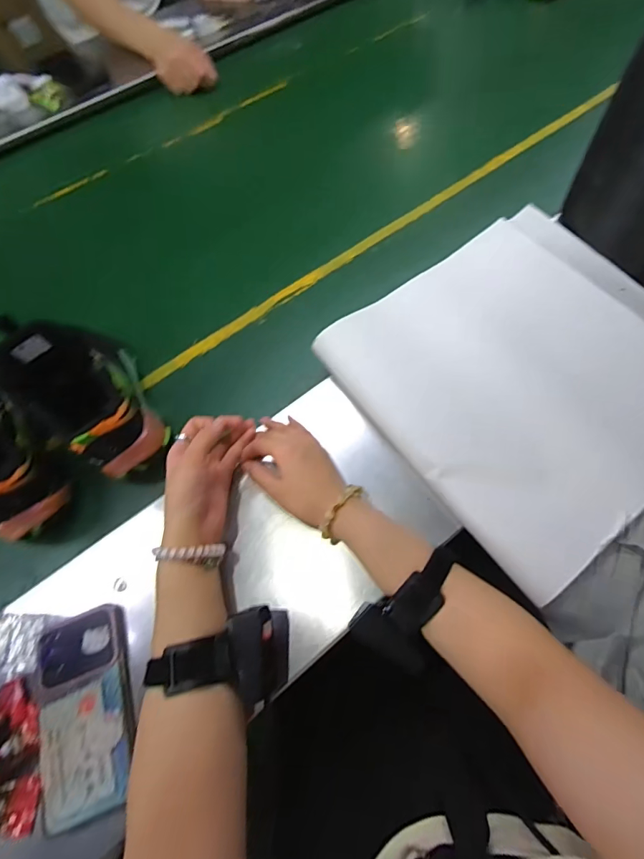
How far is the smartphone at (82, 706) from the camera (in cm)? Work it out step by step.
Edges: (77, 615), (93, 821)
True span across the line of sight ≈ 18.7 cm
Span in pixels = √((93 - 77)² + (821 - 615)²) = 207 px
Focal length ≈ 440 px
Distance = focal length · true span / span in pixels = 440 · 18.7 / 207 = 39.7 cm
